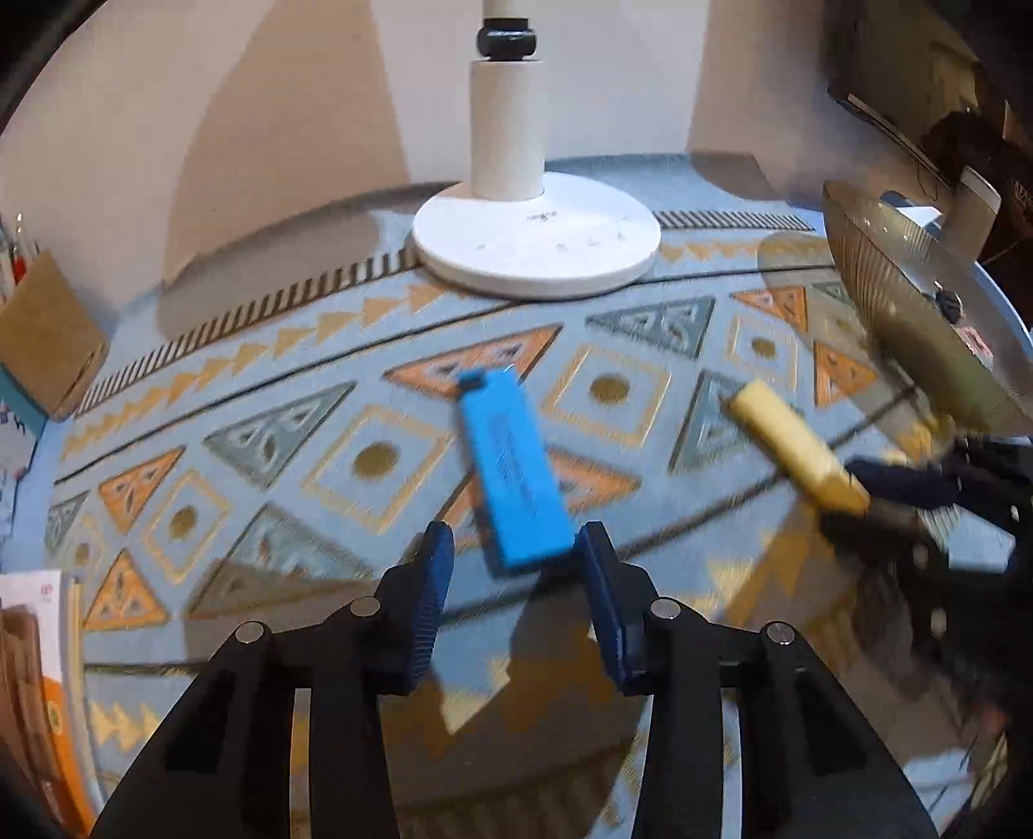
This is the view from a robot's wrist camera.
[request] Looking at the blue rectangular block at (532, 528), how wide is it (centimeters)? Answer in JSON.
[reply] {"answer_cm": 2.3}
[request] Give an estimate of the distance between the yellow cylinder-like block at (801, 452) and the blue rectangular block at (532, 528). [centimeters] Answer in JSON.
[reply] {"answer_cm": 11.5}
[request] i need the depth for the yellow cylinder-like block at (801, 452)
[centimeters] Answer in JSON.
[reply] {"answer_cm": 13.2}
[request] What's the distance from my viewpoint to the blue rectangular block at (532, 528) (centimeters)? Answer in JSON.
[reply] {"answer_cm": 11.8}
